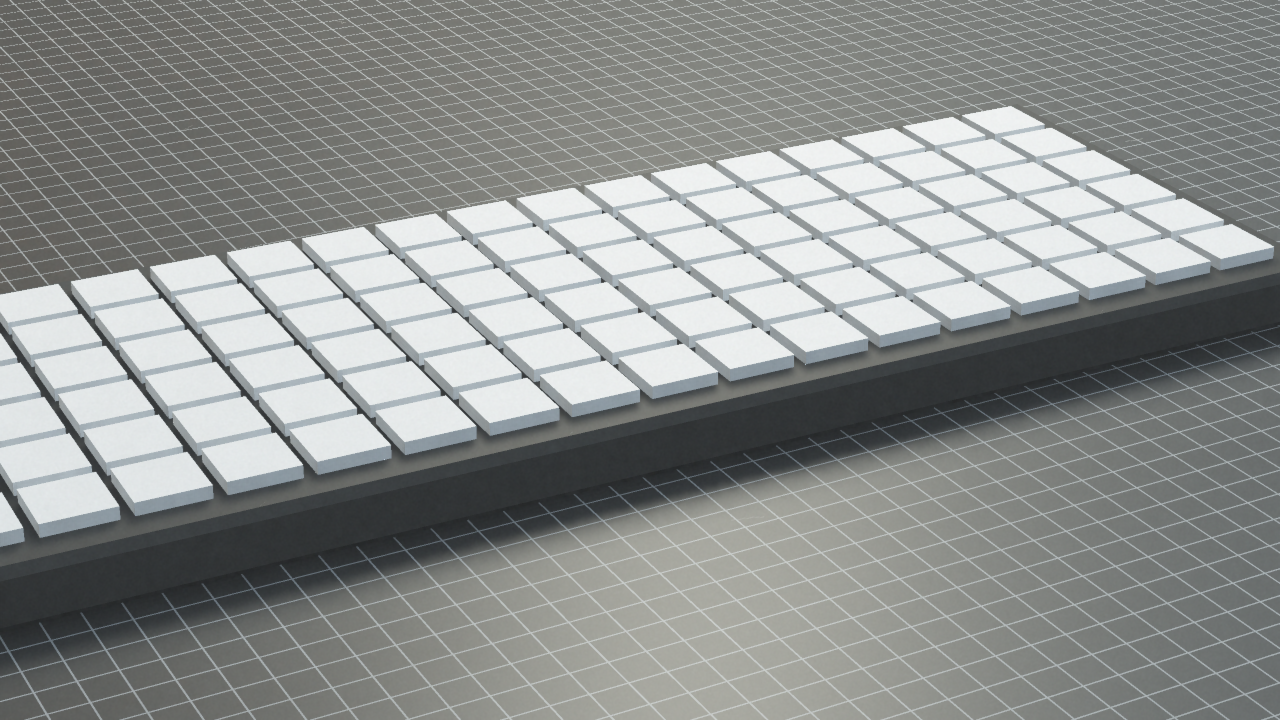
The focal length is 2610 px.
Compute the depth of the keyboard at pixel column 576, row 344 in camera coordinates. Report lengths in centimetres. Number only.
57.6
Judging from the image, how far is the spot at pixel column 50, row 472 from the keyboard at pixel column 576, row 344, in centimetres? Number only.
12.0
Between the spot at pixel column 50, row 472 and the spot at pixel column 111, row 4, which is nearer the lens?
spot at pixel column 50, row 472
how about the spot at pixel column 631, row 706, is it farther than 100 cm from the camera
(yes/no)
no
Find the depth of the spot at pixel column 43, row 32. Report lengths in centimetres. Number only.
82.6
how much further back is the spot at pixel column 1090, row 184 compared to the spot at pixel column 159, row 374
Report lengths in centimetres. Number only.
10.0
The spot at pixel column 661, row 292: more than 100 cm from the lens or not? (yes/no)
no
